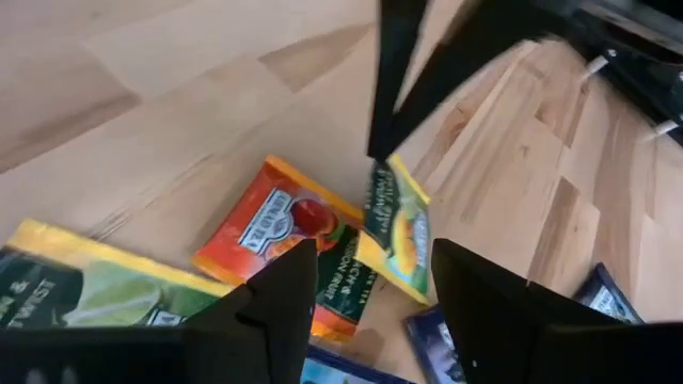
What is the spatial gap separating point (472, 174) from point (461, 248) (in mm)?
155

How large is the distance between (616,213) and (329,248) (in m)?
0.269

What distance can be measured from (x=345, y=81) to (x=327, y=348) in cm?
16.2

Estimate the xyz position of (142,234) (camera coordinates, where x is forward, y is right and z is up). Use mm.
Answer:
(139, -84, -16)

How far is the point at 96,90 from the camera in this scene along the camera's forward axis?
158 millimetres

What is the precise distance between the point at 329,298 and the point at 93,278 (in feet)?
0.300

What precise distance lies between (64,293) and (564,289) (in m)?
0.264

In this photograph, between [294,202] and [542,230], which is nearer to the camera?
[294,202]

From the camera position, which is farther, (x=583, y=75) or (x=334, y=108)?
(x=583, y=75)

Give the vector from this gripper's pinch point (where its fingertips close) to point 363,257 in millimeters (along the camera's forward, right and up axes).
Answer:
(18, -5, -5)

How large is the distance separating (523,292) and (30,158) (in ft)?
0.581

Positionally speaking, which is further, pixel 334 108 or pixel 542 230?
pixel 542 230

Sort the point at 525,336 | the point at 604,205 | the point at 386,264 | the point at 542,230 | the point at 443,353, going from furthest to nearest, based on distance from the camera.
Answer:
1. the point at 604,205
2. the point at 542,230
3. the point at 443,353
4. the point at 386,264
5. the point at 525,336

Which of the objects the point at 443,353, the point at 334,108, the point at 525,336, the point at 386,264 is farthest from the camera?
the point at 334,108

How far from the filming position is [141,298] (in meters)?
0.127

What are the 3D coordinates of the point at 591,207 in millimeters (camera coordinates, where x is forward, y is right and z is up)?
(280, 199, -11)

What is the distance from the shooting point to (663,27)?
118 mm

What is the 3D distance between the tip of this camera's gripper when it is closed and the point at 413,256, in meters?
0.056

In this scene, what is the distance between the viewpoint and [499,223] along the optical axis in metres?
0.228

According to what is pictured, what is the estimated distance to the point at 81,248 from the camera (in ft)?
0.416

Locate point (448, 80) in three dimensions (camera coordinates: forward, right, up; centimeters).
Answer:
(12.0, 3.5, 4.0)

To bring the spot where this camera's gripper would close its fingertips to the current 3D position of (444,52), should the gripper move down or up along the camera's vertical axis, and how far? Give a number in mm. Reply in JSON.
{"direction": "up", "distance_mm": 66}

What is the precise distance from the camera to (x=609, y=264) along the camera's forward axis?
25.7 centimetres

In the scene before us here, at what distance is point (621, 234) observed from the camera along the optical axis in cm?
28.1

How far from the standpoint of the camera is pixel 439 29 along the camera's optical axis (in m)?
0.308

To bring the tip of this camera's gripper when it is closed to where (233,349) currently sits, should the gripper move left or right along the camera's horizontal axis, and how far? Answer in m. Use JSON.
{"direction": "left", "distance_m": 0.026}

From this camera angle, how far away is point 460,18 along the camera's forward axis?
109mm
